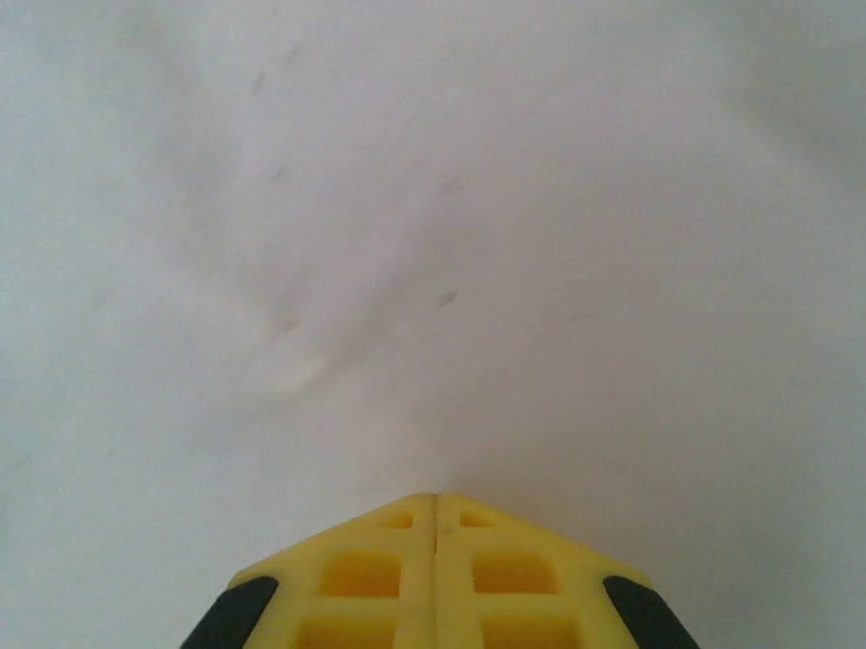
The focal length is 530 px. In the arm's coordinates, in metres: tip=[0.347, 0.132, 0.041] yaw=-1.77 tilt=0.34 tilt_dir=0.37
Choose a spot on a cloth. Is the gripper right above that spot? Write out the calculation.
Cloth: pixel (447, 202)
Where the gripper would land: (460, 462)
Offset right in the picture ≈ -0.003 m
Offset up in the picture ≈ 0.055 m
Picture right, in the arm's axes = (cos(yaw), sin(yaw)) = (cos(-1.77), sin(-1.77)) = (-0.198, -0.980)
Picture up, in the arm's axes = (-sin(yaw), cos(yaw)) = (0.980, -0.198)
Move = offset right * picture right + offset up * picture up = -0.003 * (-0.198, -0.980) + 0.055 * (0.980, -0.198) = (0.054, -0.008) m
New position = tip + move = (0.347, 0.132) + (0.054, -0.008) = (0.401, 0.124) m
Distance to move = sqrt(0.054^2 + (-0.008)^2) = 0.055 m
Lined up (within 0.02 m)? 0.055 >= 0.02, so no
